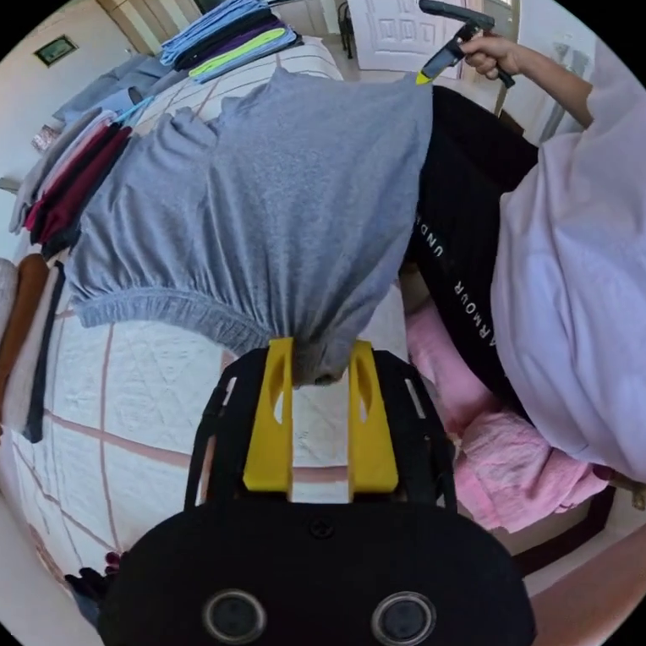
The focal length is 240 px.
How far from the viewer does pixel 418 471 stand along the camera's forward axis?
0.06m

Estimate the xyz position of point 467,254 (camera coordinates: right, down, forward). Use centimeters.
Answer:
(18.6, -9.1, 27.1)

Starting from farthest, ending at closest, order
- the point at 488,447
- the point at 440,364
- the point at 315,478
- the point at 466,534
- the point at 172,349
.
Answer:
the point at 440,364, the point at 488,447, the point at 172,349, the point at 315,478, the point at 466,534

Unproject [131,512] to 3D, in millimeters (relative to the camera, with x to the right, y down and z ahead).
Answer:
(-258, 249, 184)

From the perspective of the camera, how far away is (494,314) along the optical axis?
0.24m

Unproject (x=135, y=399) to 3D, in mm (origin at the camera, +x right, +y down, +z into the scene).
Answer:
(-231, 89, 225)

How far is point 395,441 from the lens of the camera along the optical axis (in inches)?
2.77

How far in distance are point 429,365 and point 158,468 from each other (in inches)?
18.50

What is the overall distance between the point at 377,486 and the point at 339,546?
0.02 m

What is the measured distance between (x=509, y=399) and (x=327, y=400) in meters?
0.29

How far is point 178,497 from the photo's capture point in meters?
0.18

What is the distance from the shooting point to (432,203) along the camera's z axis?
0.999ft

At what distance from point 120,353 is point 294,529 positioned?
1.112 feet

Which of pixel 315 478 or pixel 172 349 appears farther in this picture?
pixel 172 349

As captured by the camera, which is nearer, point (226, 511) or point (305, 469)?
point (226, 511)

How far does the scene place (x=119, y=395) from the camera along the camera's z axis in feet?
0.76

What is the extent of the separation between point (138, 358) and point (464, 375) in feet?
1.69

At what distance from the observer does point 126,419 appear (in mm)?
221

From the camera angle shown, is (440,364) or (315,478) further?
(440,364)

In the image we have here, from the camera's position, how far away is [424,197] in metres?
0.31

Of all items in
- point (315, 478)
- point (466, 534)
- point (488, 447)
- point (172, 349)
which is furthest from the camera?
point (488, 447)

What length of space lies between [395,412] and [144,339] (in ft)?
0.99

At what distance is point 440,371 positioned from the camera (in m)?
0.42
